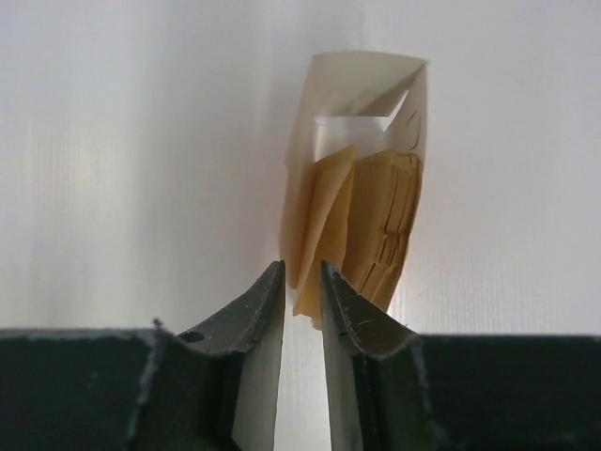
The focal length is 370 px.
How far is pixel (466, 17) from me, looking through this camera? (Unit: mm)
291 millimetres
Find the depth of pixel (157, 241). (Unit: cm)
29 centimetres
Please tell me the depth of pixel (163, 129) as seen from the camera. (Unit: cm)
29 centimetres
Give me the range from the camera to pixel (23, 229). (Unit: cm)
29 centimetres
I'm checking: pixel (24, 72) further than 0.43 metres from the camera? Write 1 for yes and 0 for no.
0
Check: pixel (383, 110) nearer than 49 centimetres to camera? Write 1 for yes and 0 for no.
1
